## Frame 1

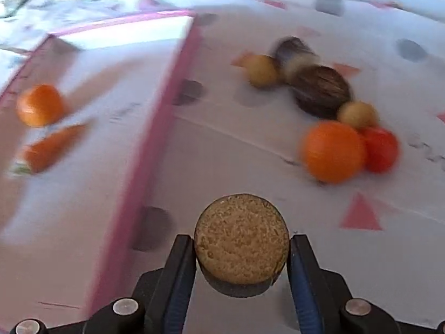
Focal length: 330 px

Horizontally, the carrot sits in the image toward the left.
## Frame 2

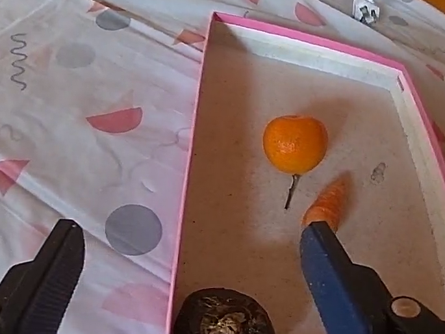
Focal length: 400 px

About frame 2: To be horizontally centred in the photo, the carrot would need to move left.
